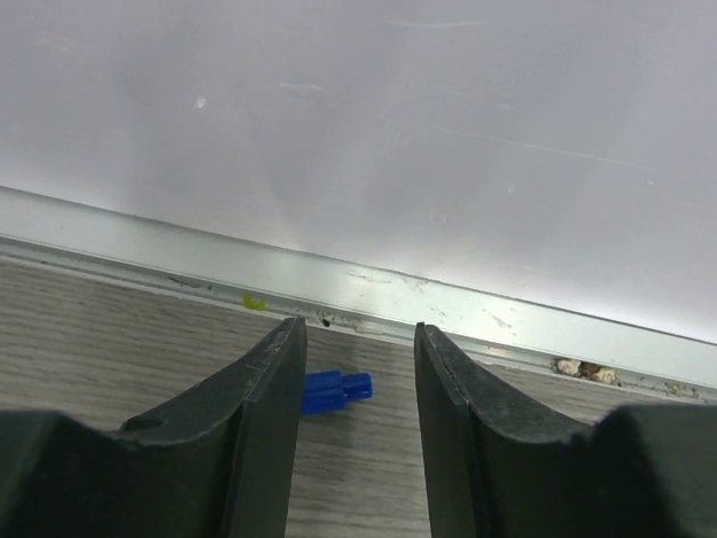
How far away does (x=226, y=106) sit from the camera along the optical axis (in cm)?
17.2

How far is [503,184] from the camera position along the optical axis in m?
0.18

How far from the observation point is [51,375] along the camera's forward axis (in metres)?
0.16

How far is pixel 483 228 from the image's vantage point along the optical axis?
0.19 metres

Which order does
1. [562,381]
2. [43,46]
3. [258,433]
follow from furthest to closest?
[562,381], [43,46], [258,433]

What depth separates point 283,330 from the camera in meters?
0.13

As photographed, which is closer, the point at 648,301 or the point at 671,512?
the point at 671,512

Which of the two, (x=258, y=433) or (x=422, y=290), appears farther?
(x=422, y=290)

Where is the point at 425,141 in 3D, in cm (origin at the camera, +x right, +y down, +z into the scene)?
(2.4, -4.6, 17.8)

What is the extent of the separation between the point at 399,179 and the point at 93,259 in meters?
0.11

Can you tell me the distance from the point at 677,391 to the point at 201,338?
19.6 centimetres

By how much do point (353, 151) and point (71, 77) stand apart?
0.321 ft

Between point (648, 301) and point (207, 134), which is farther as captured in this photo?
point (648, 301)

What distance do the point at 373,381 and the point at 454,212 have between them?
0.07m

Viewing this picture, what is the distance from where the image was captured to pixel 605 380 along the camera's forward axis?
0.658 ft

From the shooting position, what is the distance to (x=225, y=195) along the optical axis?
18.3 cm

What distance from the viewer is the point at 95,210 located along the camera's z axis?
183 millimetres

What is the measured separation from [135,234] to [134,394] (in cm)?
5.9

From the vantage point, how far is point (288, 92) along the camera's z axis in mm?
170

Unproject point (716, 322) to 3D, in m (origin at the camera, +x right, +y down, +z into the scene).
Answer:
(0.154, 0.023, 0.209)

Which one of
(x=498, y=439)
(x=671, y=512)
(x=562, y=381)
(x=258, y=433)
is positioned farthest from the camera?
(x=562, y=381)

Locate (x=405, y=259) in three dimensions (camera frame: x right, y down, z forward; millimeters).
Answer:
(18, -4, 195)

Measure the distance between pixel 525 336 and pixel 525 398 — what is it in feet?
0.39
